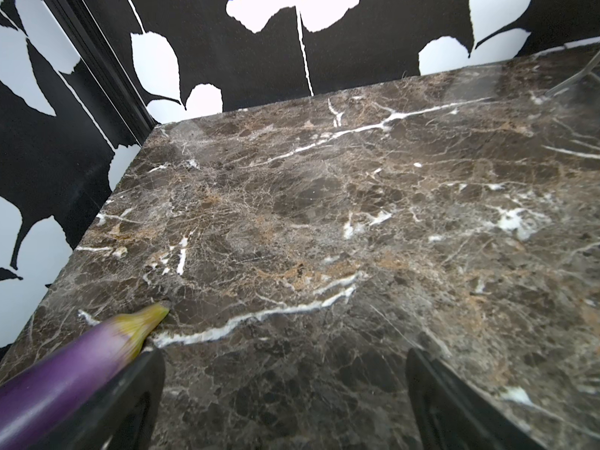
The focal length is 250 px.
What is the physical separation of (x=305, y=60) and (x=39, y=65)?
335 mm

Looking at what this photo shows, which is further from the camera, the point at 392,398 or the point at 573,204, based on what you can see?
the point at 573,204

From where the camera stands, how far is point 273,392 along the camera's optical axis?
15.1 centimetres

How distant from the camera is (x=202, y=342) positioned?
17.5 centimetres

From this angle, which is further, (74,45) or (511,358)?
(74,45)

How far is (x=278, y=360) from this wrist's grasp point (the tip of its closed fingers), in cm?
7.3

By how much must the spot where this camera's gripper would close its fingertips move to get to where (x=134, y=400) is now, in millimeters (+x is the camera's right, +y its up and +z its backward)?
(-45, -3, 20)

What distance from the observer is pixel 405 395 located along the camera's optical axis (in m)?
0.143

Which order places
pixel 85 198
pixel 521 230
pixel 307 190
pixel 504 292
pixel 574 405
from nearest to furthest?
1. pixel 574 405
2. pixel 504 292
3. pixel 521 230
4. pixel 307 190
5. pixel 85 198

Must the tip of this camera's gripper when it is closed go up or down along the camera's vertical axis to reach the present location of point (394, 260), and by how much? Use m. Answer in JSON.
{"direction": "up", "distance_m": 0.024}

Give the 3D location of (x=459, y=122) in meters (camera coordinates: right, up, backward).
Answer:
(0.170, 0.103, -0.279)

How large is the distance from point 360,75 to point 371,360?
37.0 centimetres

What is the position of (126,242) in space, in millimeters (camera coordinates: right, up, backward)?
(-177, -17, -245)

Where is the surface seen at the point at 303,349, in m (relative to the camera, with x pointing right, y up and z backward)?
(0.002, -0.074, -0.163)

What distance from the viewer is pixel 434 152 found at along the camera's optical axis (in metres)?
0.257

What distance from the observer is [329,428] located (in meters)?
0.138

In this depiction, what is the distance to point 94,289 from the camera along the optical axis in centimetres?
21.5

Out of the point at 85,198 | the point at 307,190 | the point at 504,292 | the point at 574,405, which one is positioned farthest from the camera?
the point at 85,198

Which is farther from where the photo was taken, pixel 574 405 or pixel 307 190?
pixel 307 190

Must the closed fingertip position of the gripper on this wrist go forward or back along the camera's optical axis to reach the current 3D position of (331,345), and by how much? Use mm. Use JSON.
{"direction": "forward", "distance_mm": 67}

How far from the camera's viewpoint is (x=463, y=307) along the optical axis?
0.544 feet

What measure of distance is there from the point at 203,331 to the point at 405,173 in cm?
21.6

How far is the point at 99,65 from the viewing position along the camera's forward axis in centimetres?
34.5

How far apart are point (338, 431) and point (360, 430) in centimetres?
1.2

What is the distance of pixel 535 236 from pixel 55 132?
0.492 metres

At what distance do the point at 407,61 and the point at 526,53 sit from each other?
0.158 metres

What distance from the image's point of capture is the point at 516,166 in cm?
22.9
